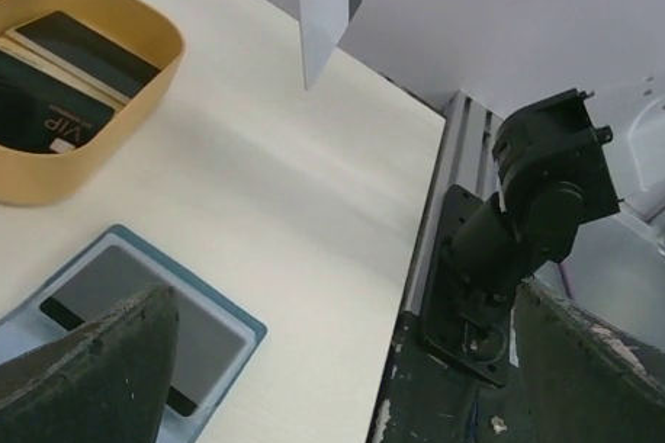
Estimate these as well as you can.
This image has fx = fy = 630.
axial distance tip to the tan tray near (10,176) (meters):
0.131
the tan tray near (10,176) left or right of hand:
left
